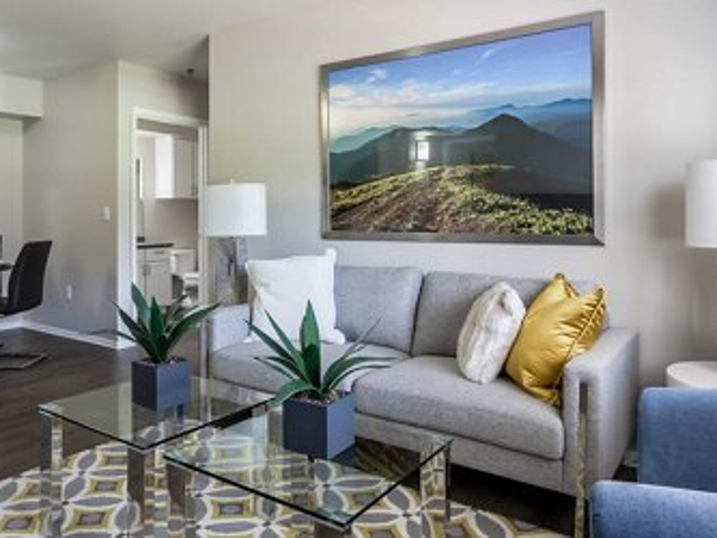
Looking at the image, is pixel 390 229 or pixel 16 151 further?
pixel 16 151

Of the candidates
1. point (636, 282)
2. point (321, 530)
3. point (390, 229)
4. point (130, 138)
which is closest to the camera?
point (321, 530)

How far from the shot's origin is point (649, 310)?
2.71 meters

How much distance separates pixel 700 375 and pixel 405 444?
3.55 ft

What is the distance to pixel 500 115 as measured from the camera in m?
2.99

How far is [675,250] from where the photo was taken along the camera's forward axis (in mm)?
2655

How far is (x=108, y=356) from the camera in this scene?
15.1 feet

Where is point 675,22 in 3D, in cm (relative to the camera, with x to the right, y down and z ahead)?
(125, -99, 262)

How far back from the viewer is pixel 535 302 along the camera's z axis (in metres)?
2.45

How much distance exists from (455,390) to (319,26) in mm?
2320

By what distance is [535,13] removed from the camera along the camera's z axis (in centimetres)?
291

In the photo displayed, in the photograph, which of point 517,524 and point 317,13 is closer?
point 517,524

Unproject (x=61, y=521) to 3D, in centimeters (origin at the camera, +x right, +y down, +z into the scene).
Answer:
(-97, 83, 198)

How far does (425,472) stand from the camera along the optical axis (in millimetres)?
1752

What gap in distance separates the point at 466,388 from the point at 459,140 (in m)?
1.35

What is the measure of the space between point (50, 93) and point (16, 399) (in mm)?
3051

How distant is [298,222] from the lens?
12.2 ft

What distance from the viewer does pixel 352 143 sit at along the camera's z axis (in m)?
3.46

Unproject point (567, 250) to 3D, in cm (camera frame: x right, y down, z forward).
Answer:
(92, -8, 287)

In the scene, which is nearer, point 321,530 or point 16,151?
point 321,530

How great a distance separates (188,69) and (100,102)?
0.76 m

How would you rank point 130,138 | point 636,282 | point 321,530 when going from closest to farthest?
1. point 321,530
2. point 636,282
3. point 130,138

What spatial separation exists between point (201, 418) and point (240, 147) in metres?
2.38
